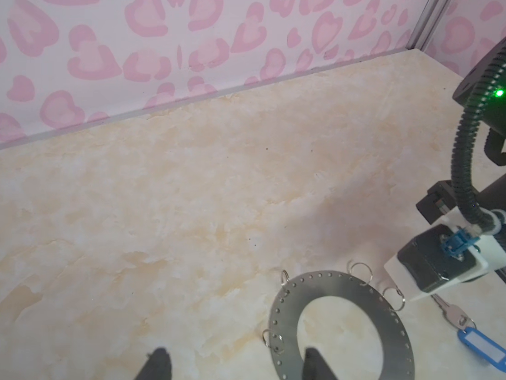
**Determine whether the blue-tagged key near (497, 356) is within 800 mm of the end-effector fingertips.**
Yep

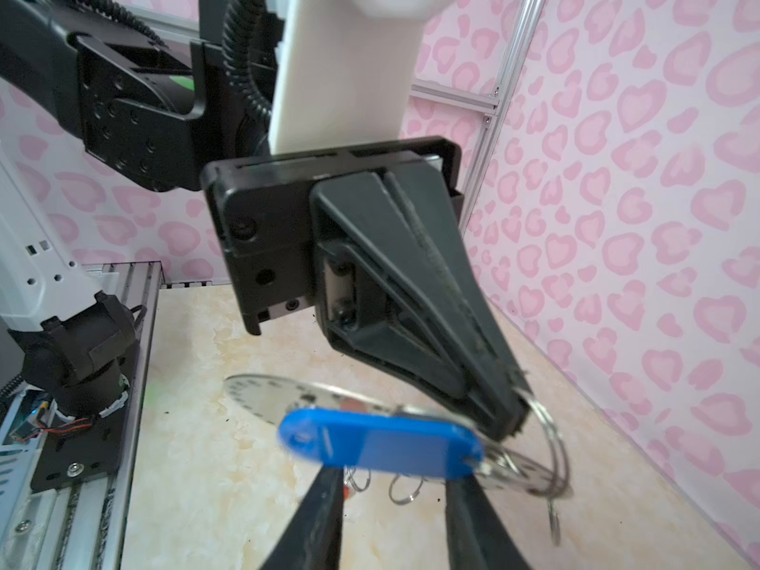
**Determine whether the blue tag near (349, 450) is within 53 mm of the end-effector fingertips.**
Yep

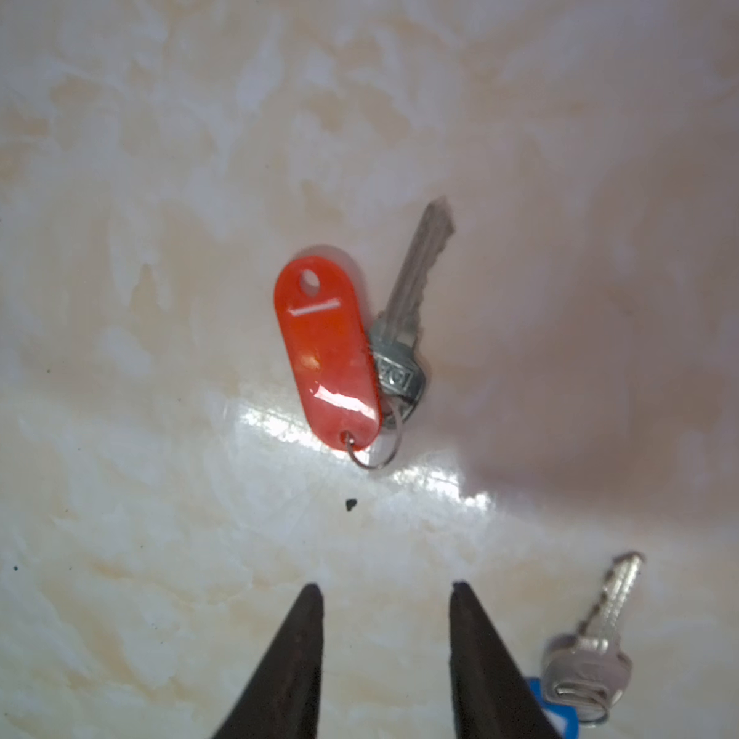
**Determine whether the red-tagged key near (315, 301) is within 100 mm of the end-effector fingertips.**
Yep

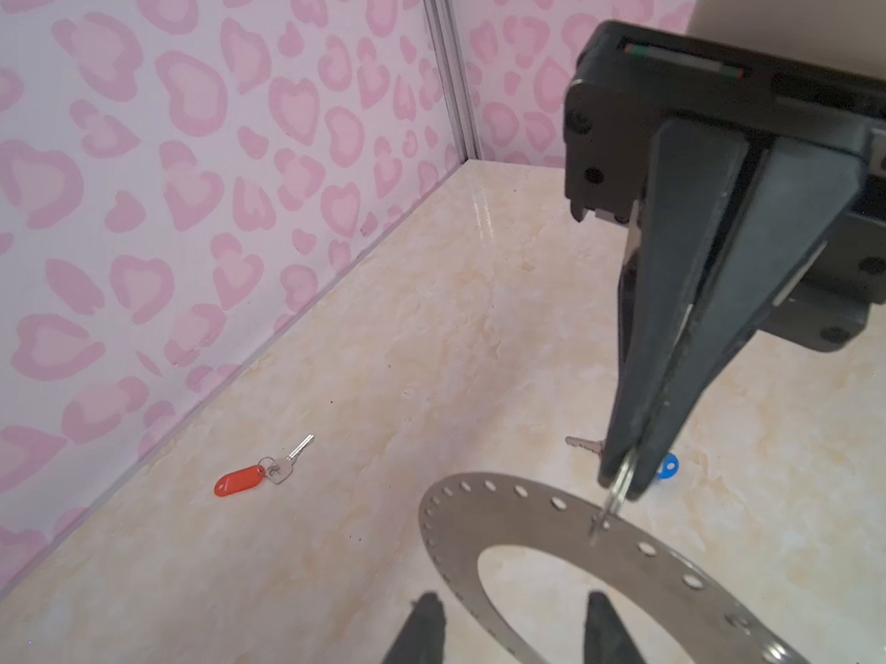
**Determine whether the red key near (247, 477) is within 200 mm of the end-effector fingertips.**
Nope

